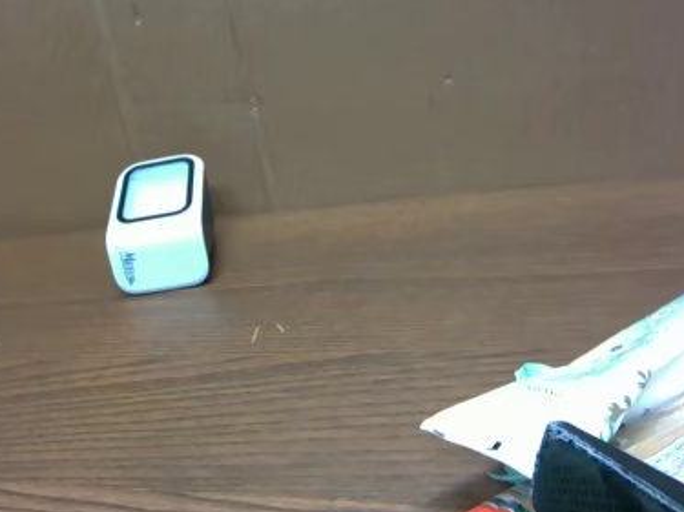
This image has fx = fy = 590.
Input: distance from camera to the surface at (610, 463)?
Output: Roughly 3.3 inches
Input: What is the Euclidean distance between the surface at (103, 272) and the surface at (610, 463)?
Output: Roughly 22.1 inches
Input: Which one's nearer, the surface at (551, 208) or the surface at (19, 363)?
Output: The surface at (19, 363)
Input: Between the surface at (391, 330) and the surface at (480, 270), what's the distance?
Output: Roughly 4.0 inches
Input: For this image, determine the depth of the surface at (480, 270).
Output: Roughly 19.3 inches
Input: Need depth of the surface at (103, 272) from the camera.
Output: Roughly 22.6 inches
Input: Between the surface at (227, 184) and the surface at (391, 330), which is nearer the lens?
Output: The surface at (391, 330)
